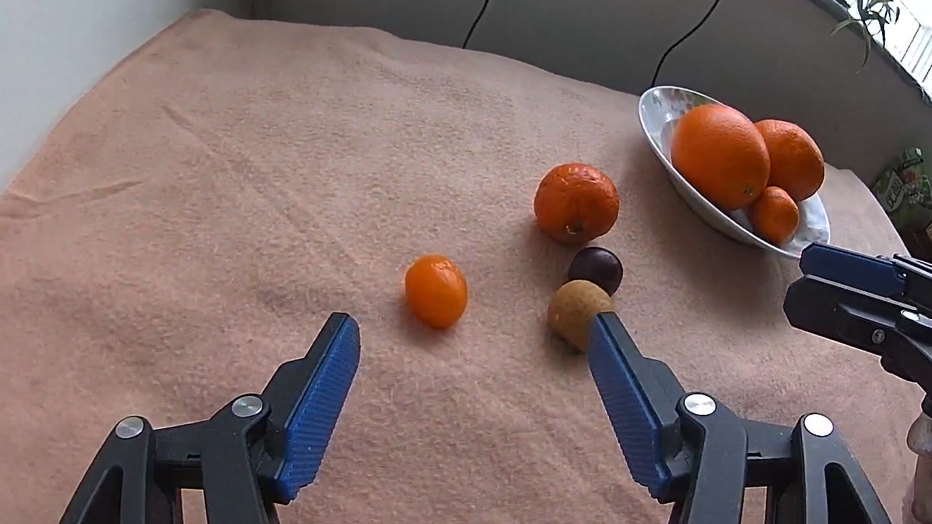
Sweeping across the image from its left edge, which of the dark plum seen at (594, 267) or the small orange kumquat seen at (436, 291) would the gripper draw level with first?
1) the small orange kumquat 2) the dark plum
1) the small orange kumquat

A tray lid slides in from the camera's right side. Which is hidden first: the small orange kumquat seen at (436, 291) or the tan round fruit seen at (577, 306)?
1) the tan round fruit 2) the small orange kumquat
1) the tan round fruit

